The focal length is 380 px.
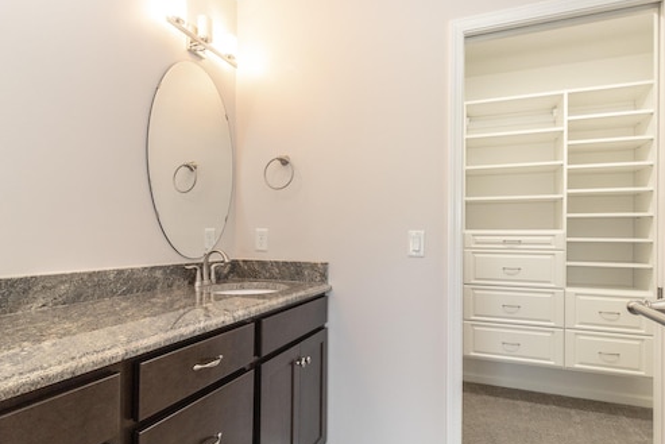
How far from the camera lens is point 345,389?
1.83 meters

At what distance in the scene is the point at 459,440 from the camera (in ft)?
5.43

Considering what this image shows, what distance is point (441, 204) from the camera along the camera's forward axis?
174cm

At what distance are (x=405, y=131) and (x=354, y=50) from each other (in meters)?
0.51

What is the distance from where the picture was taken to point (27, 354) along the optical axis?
0.67m

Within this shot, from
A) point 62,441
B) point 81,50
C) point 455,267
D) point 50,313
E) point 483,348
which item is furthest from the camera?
point 483,348

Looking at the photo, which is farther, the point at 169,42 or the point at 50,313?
the point at 169,42

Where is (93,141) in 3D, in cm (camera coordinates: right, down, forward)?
(-86, -29, 133)

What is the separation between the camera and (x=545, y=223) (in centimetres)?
302

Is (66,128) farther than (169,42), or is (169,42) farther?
(169,42)

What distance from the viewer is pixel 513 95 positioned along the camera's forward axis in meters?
3.15

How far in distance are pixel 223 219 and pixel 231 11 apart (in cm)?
118

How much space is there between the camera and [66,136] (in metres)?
1.24

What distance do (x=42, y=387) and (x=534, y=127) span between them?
334cm

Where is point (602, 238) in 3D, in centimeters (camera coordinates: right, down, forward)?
(192, 13, 279)

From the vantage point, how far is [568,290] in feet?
8.56

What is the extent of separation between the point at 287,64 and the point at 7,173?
1.42 m

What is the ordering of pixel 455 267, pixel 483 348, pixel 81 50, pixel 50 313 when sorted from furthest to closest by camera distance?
1. pixel 483 348
2. pixel 455 267
3. pixel 81 50
4. pixel 50 313

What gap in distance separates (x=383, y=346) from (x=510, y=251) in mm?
1436

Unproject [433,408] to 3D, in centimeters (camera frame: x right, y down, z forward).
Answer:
(46, 85, 169)

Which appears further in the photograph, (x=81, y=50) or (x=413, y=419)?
(x=413, y=419)

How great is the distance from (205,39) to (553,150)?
261 centimetres

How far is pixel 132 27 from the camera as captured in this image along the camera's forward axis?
1.51m
